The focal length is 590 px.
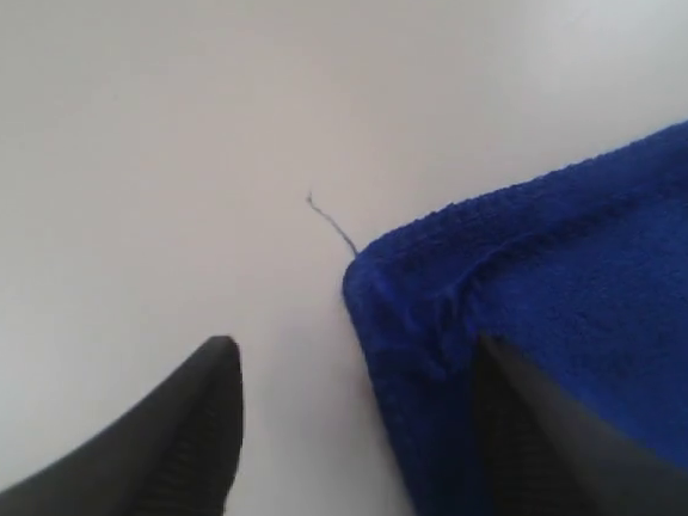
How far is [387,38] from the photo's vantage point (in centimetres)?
18.6

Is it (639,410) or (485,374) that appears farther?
(639,410)

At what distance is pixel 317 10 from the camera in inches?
7.57

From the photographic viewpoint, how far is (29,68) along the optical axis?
194mm

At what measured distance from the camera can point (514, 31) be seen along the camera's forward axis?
183 millimetres

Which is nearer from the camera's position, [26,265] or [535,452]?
[535,452]

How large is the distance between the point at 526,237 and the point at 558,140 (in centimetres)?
3.7

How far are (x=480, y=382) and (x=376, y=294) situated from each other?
0.145 feet

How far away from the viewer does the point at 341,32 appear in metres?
0.188

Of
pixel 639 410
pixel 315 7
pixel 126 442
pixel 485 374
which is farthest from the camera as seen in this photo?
pixel 315 7

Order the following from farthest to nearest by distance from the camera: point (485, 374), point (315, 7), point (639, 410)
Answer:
point (315, 7) > point (639, 410) > point (485, 374)

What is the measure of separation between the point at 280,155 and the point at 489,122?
0.207 feet

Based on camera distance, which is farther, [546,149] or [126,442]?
[546,149]

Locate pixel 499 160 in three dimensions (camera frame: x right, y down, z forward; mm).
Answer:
(45, -28, 168)

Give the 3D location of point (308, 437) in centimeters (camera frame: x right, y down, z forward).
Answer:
(-0.9, 4.4, 14.8)

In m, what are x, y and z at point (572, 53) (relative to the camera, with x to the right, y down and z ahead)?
(0.070, -0.063, 0.178)

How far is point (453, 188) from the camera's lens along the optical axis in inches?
6.54

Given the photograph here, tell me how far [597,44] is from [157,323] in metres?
0.154

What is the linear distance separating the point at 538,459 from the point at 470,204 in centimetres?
8.3

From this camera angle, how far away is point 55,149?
0.596ft

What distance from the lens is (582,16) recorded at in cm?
18.2

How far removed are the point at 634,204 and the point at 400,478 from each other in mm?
90

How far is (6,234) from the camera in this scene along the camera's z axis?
17.3cm
